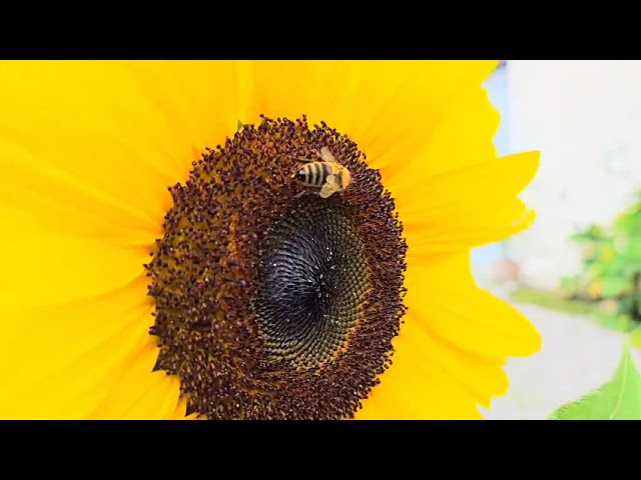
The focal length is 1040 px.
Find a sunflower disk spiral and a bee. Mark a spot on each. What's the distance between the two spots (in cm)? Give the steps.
Sunflower disk spiral: at (277, 279), depth ≈ 23.1 cm
Bee: at (324, 174), depth ≈ 23.4 cm
Gap across the image ≈ 2.6 cm
Depth gap = 23.4 − 23.1 = 0.3 cm
Straight-line distance = √(gap across the image² + depth gap²) = √(2.6² + 0.3²) = 2.6 cm
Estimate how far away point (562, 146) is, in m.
0.31
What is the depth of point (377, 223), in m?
0.26
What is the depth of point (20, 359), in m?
0.21
